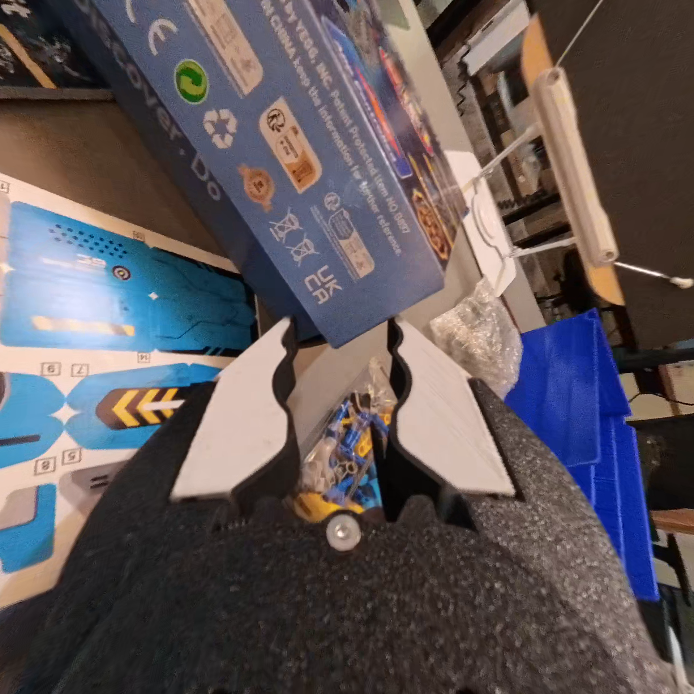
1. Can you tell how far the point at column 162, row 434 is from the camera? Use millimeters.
That's 75 mm.
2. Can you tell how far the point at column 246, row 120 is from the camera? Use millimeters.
That's 103 mm.
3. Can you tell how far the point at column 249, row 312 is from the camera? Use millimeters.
That's 168 mm.
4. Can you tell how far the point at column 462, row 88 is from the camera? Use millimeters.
That's 2805 mm.
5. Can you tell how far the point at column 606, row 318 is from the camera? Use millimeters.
That's 1857 mm.
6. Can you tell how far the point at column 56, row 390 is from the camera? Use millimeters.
That's 95 mm.
